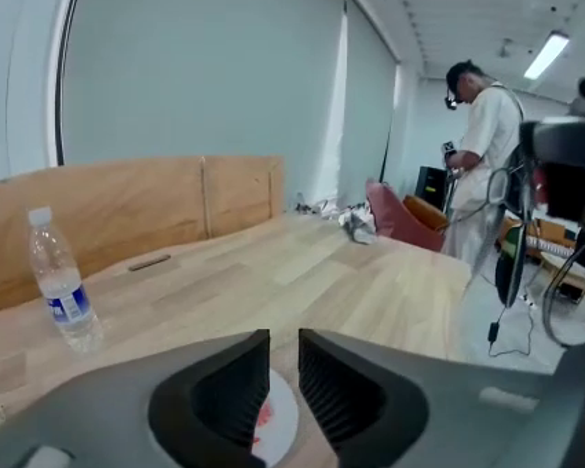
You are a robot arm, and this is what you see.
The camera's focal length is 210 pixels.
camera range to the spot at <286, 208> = 1.53m.
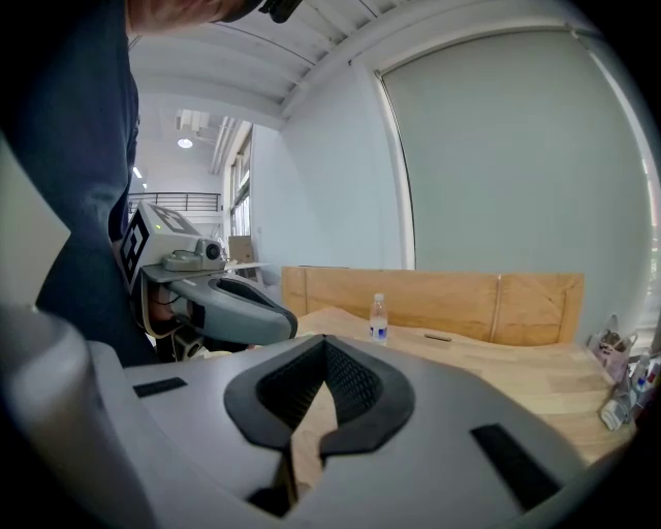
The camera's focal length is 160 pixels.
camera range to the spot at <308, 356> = 0.08m.
